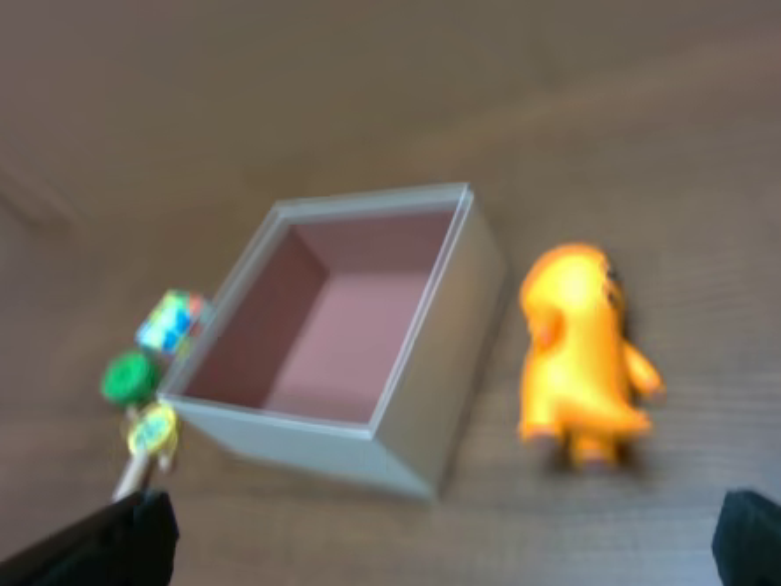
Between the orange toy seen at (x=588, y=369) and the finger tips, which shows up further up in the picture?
the orange toy seen at (x=588, y=369)
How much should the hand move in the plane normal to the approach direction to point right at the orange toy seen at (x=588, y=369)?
82 mm right, 88 mm down
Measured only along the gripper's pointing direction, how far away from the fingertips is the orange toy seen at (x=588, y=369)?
roughly 203 mm
